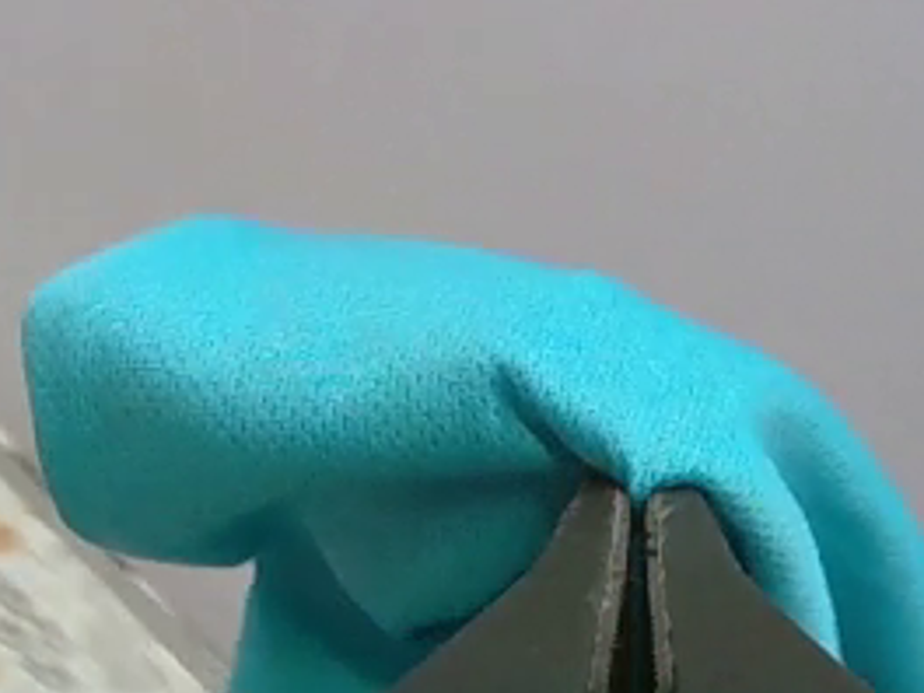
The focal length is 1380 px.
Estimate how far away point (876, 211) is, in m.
0.587
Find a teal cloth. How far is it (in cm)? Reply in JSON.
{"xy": [365, 418], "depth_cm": 14.6}
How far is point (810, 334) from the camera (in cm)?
61.6
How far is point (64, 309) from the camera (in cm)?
15.5
